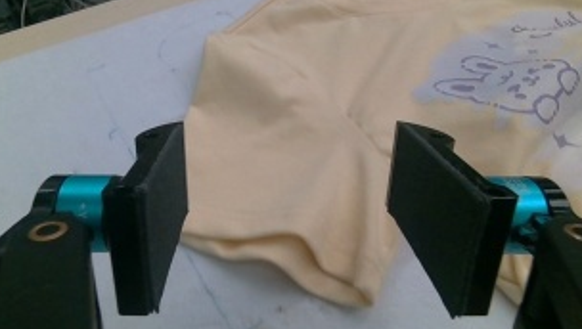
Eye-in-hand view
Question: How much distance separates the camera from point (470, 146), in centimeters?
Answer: 24.4 centimeters

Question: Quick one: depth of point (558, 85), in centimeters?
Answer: 25.2 centimeters

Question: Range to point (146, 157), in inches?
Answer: 3.3 inches

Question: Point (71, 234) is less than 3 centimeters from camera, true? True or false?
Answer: False

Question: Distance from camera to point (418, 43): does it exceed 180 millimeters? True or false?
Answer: True

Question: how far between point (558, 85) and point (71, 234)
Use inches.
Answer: 10.7 inches

